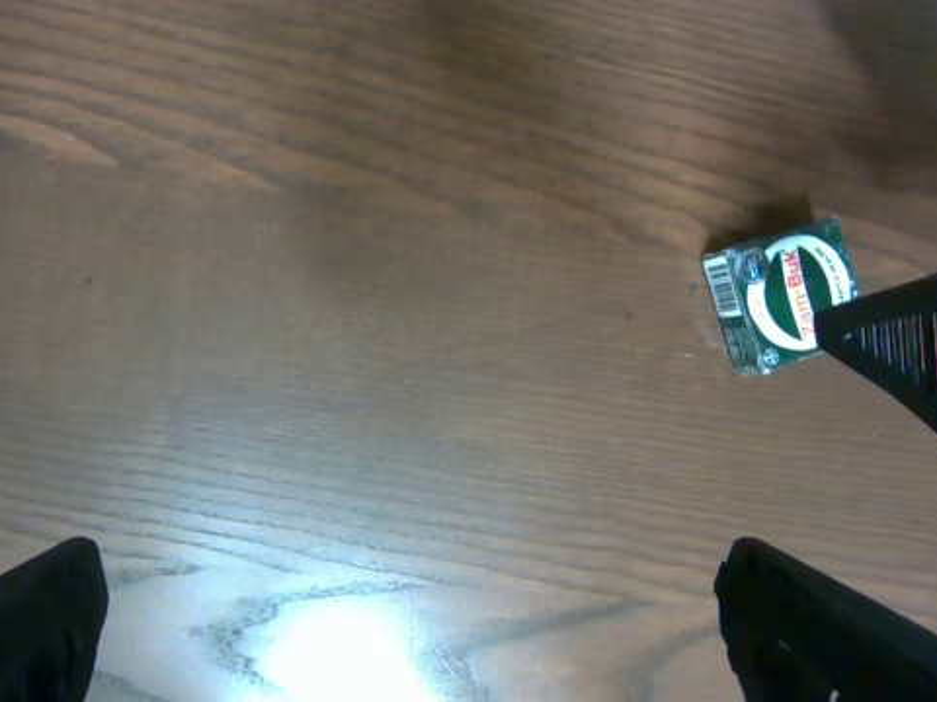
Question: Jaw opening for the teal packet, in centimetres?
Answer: 6.8 centimetres.

